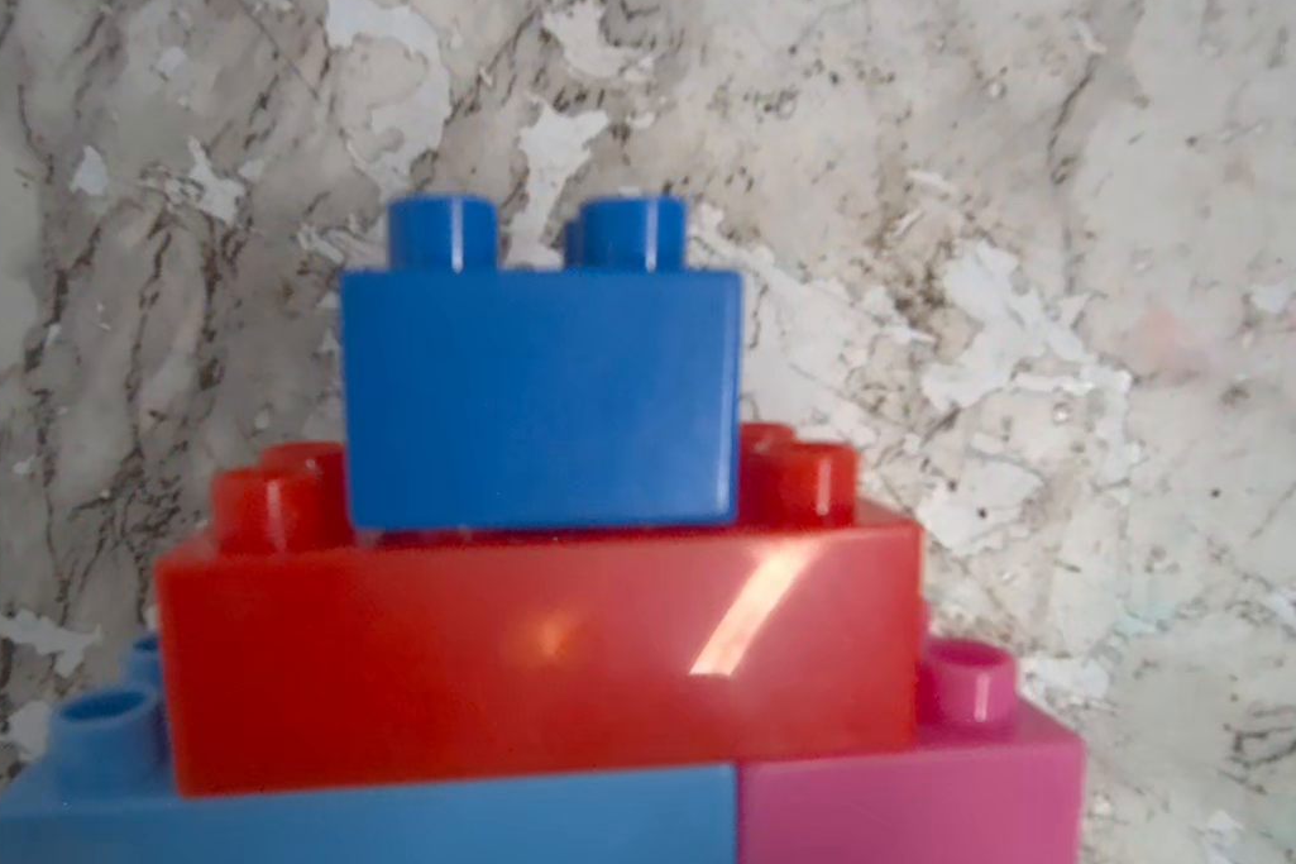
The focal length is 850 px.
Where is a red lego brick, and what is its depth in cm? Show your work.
Position in the image: (405, 655)
Edge pixels: (159, 625), (918, 578)
Apparent span = √((918 − 159)² + (625 − 578)²) = 760 px
Real span ≈ 5.9 cm
Depth = focal length × real span ÷ apparent span = 850 × 5.9 ÷ 760 = 6.6 cm
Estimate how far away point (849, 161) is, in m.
0.130
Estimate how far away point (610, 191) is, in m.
0.131
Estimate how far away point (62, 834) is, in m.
0.066
